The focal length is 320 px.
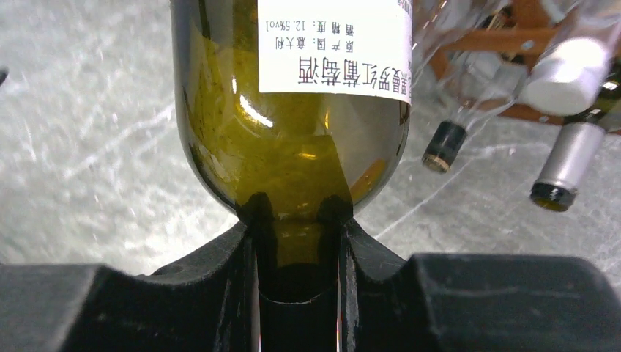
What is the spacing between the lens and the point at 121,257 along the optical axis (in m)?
0.372

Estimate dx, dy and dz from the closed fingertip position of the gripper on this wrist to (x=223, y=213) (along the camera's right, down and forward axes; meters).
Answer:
(-0.106, 0.028, 0.236)

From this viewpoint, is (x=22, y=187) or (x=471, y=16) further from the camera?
(x=22, y=187)

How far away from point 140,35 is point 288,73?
0.422 meters

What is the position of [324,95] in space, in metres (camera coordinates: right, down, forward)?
(0.002, -0.022, 0.088)

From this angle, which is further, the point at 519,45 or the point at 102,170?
the point at 102,170

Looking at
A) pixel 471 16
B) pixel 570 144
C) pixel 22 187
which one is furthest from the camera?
pixel 22 187

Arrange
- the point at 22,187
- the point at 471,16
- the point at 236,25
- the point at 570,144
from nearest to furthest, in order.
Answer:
the point at 236,25 < the point at 570,144 < the point at 471,16 < the point at 22,187

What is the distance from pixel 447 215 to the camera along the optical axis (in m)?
0.398

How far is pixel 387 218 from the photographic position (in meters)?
0.393

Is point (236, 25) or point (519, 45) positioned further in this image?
point (519, 45)

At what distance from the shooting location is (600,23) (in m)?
0.177

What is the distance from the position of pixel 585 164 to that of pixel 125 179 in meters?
0.465

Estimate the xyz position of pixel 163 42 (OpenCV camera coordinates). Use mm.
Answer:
(-199, -172, 411)

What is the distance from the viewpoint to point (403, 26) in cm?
9.8

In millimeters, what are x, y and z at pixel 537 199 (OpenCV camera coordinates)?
(180, 20, 256)

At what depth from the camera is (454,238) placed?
1.292 ft

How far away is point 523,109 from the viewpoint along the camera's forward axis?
0.336 m

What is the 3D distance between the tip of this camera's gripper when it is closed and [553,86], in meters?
0.155

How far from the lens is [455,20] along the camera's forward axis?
26.9cm

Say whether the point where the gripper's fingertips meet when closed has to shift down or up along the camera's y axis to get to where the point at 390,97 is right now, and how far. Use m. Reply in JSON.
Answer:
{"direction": "up", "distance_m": 0.042}

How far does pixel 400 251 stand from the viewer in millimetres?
388

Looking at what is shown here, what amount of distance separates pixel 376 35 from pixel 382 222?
0.324m

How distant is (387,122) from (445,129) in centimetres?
24.3

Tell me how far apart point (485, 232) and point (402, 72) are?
0.366 m

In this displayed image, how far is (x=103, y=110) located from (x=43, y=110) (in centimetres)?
7.3

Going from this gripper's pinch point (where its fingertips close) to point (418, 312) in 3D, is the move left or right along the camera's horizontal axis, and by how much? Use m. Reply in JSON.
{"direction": "right", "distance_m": 0.018}
